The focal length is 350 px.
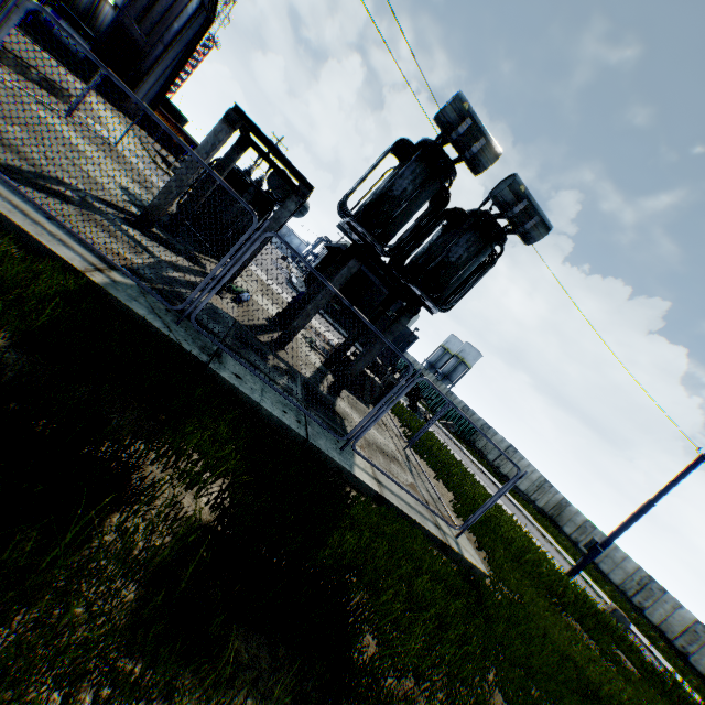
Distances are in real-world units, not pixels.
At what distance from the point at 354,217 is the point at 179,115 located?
7146 centimetres

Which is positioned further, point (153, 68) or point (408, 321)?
point (153, 68)

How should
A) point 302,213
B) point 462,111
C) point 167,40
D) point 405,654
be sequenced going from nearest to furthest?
point 405,654 < point 462,111 < point 302,213 < point 167,40

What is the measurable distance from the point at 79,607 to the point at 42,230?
16.1ft

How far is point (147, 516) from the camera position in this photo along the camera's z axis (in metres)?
2.82

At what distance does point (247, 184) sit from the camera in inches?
494

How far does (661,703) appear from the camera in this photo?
8.50 m

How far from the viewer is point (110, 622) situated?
2.09 meters

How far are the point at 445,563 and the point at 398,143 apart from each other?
987cm

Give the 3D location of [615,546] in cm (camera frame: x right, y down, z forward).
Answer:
(2625, 1943, 3522)

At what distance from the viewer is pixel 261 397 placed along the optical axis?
19.6 ft

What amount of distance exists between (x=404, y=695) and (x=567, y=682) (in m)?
4.92

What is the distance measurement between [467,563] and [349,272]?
24.5 ft

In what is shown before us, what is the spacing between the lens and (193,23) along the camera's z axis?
2814 cm

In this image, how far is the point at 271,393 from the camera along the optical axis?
21.2ft

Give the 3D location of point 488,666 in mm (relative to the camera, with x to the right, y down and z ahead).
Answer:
(1833, 4238, 4750)

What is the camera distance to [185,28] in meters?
27.5

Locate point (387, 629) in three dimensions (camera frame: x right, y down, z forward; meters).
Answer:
(0.37, 2.94, 3.74)

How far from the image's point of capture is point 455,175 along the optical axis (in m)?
9.39

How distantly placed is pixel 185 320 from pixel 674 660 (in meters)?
37.1

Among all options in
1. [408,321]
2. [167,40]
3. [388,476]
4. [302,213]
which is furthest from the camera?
[167,40]

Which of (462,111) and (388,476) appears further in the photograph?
(462,111)

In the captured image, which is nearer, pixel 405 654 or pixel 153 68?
pixel 405 654
